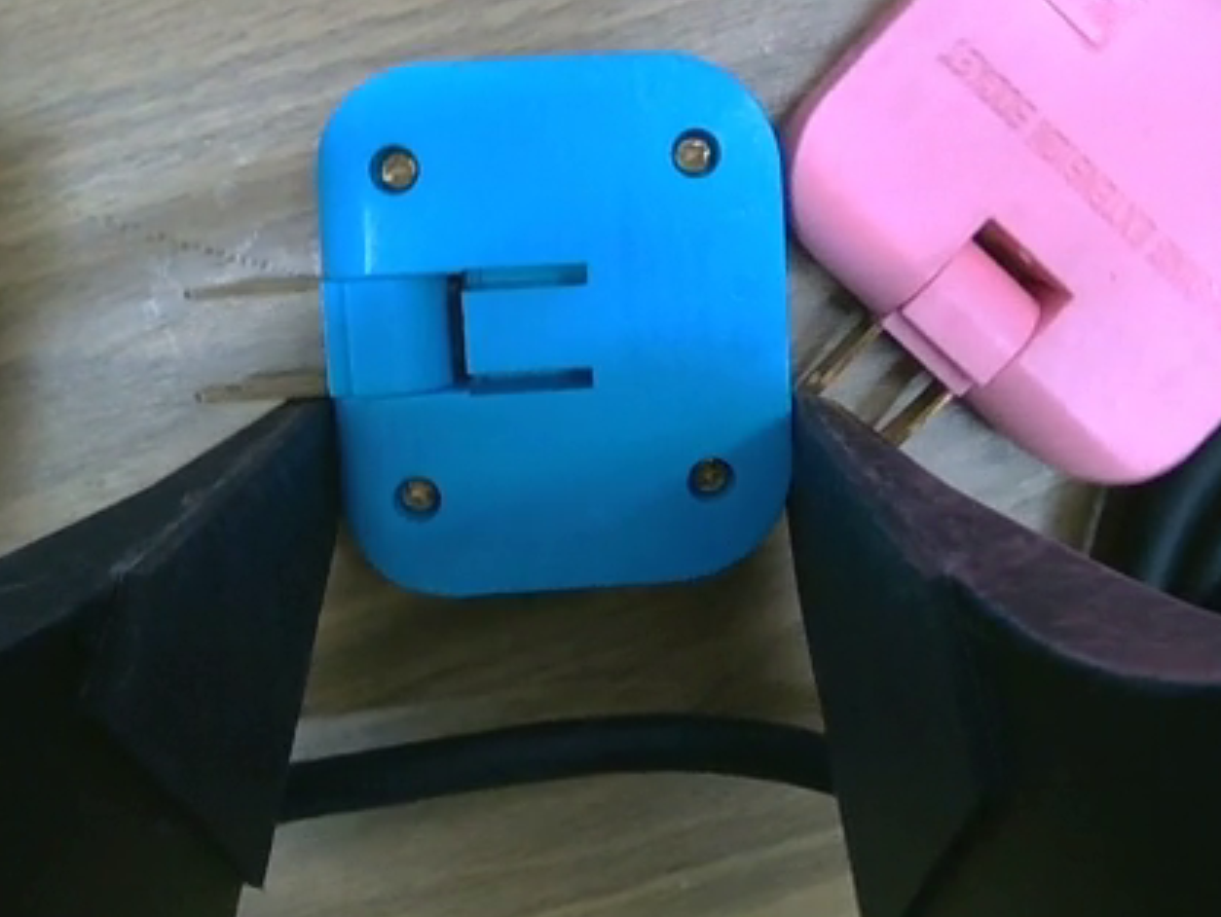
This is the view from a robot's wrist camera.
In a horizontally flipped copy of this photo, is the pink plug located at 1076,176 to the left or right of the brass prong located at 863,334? left
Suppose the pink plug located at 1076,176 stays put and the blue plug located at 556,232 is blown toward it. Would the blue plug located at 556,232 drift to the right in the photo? yes
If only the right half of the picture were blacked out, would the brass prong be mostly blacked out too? yes
